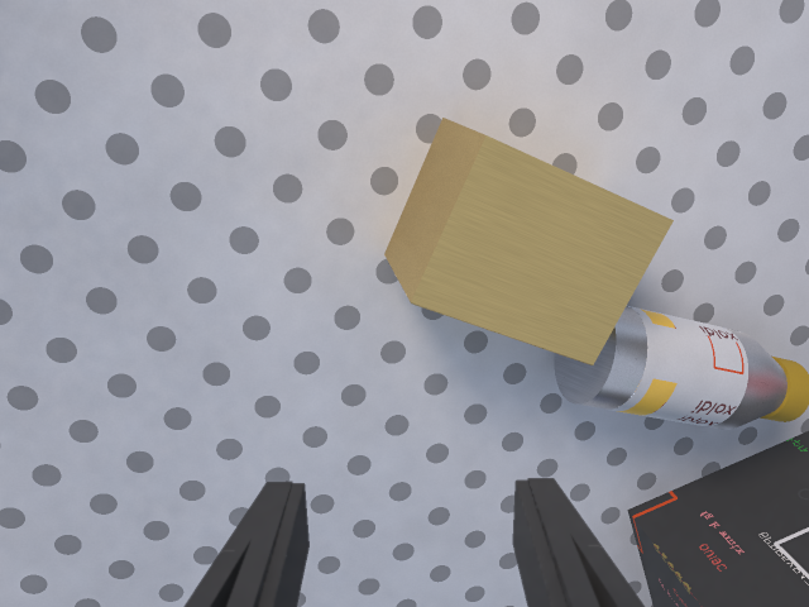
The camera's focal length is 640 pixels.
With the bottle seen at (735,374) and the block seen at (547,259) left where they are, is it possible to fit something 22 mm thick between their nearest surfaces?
No.
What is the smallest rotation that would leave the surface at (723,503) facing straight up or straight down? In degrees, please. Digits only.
90
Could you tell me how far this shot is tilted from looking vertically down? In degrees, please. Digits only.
25
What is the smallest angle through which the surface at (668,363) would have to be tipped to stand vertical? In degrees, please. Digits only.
66
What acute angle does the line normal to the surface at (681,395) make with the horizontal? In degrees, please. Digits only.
84
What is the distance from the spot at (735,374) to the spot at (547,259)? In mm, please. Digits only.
113
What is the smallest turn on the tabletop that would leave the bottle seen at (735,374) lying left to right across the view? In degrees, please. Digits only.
16
